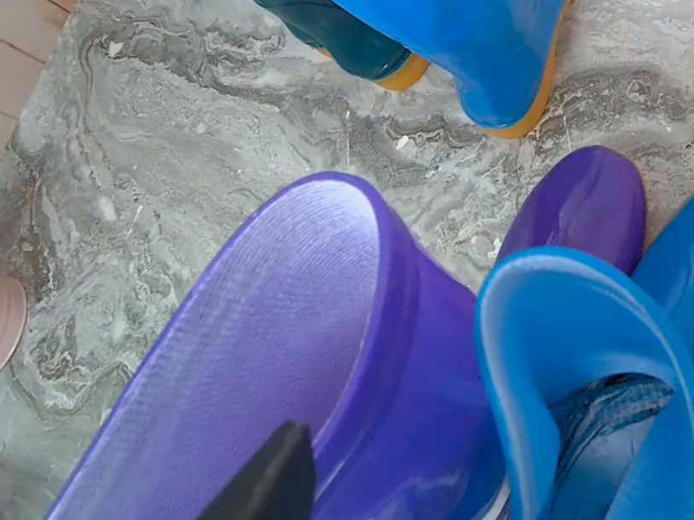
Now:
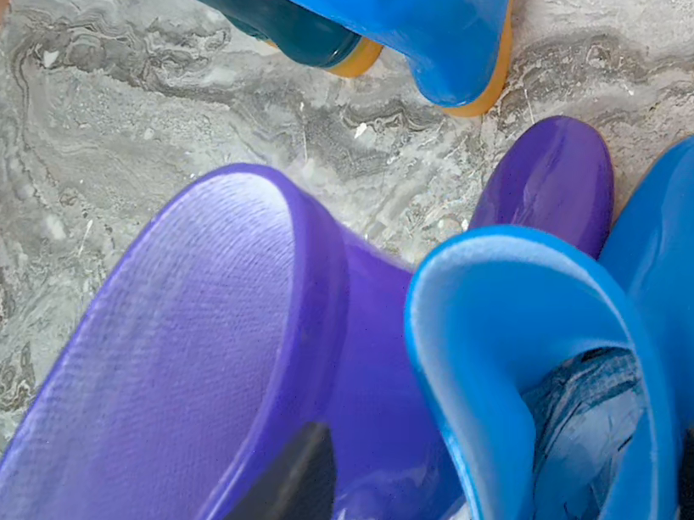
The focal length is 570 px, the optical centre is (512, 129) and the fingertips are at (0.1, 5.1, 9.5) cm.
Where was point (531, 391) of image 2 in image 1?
[556, 407]
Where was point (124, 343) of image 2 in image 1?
[214, 323]
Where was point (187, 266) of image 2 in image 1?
[272, 259]
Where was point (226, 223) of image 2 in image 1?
[310, 223]
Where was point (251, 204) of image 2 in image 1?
[334, 208]
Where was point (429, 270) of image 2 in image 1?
[494, 284]
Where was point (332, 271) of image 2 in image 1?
[407, 277]
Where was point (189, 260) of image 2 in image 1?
[275, 253]
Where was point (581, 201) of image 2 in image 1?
[614, 230]
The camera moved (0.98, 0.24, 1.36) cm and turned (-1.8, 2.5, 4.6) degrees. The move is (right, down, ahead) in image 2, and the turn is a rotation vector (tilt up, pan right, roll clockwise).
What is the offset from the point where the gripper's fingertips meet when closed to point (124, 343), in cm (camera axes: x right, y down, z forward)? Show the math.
Match in image 1: (214, 323)
Lens distortion: small
Without the rotation = (214, 323) rotated by (1.8, -2.5, -4.6) degrees = (201, 332)
Disparity in x = 201 - 124 = 77 px
Pixels from centre = 201 - 512 = -311 px
Depth = (focal length × move right - pixels from centre × move ahead) / disparity = (570 × 0.98 - (-311) × 1.36) / 77 = (558.6 - (-422.96)) / 77 = 981.56 / 77 = 12.7 cm
Right of the camera ≈ -8.6 cm
Down from the camera ≈ 4.5 cm
Offset = (right, down, depth) - fingertips = (-8.6, 4.5, 12.7) - (0.1, 5.1, 9.5) = (-8.7, -0.6, 3.2) cm
Between the fingers? no
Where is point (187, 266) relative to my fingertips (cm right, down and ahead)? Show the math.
Match in image 1: (272, 259)
Lens distortion: small
Without the rotation = (272, 259) rotated by (1.8, -2.5, -4.6) degrees = (255, 263)
Disparity in x = 255 - 187 = 68 px
Pixels from centre = 255 - 512 = -257 px
Depth = (focal length × move right - pixels from centre × move ahead) / disparity = (570 × 0.98 - (-257) × 1.36) / 68 = (558.6 - (-349.52)) / 68 = 908.12 / 68 = 13.4 cm
Right of the camera ≈ -7.6 cm
Down from the camera ≈ 3.0 cm
Offset = (right, down, depth) - fingertips = (-7.6, 3.0, 13.4) - (0.1, 5.1, 9.5) = (-7.7, -2.1, 3.9) cm
Between the fingers? no
